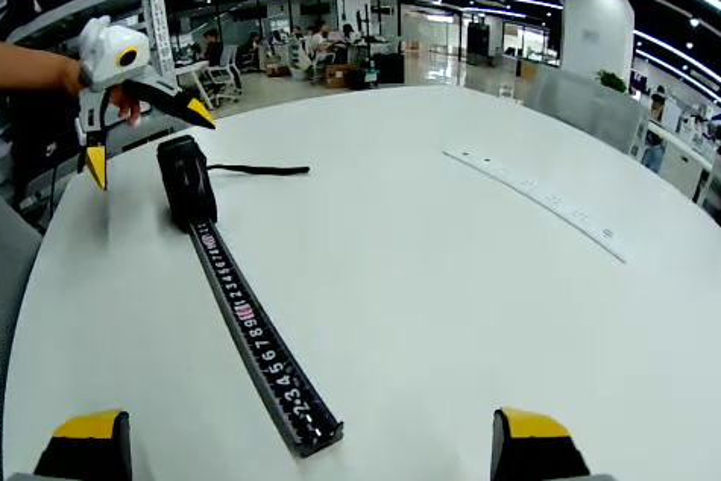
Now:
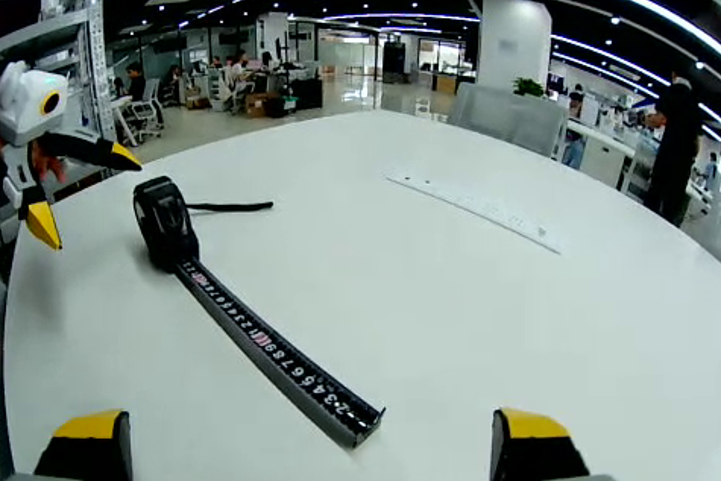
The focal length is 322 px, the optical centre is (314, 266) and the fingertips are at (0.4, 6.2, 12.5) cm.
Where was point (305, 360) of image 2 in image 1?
[281, 344]
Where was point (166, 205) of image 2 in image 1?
[180, 164]
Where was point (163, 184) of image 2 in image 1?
[183, 142]
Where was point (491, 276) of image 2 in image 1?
[539, 276]
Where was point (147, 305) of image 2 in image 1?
[159, 264]
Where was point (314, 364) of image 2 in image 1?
[288, 351]
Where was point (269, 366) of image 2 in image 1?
[242, 344]
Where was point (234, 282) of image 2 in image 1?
[246, 248]
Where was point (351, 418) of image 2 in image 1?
[307, 422]
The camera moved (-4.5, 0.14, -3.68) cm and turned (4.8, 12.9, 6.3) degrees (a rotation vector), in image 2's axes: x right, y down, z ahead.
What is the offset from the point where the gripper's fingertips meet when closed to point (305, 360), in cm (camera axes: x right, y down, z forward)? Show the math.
In image 1: (281, 344)
Lens distortion: small
Corrected for the turn = (281, 344) rotated by (-4.8, -12.9, -6.3) degrees = (214, 385)
Disparity in x = 214 - 305 = -91 px
Pixels from centre = 214 - 314 = -100 px
Depth = (focal length · move right - pixels from centre · move ahead) / disparity = (322 · (-4.5) - (-100) · (-3.68)) / (-91) = (-1449 - 368) / (-91) = -1817 / (-91) = 20.0 cm
Right of the camera ≈ -0.5 cm
Down from the camera ≈ 6.0 cm
From the fingertips = (right, down, depth) - fingertips = (-0.5, 6.0, 20.0) - (0.4, 6.2, 12.5) = (-0.9, -0.2, 7.5) cm
Would the fingertips close on that exact spot? no
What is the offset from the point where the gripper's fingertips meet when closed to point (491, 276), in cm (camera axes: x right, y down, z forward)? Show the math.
In image 1: (539, 276)
Lens distortion: too large to triangulate
Depth by eye ≈ 29.6 cm
Right of the camera ≈ 18.2 cm
Down from the camera ≈ 1.1 cm
From the fingertips = (right, down, depth) - fingertips = (18.2, 1.1, 29.6) - (0.4, 6.2, 12.5) = (17.8, -5.1, 17.1) cm
Would the fingertips close on that exact spot? no
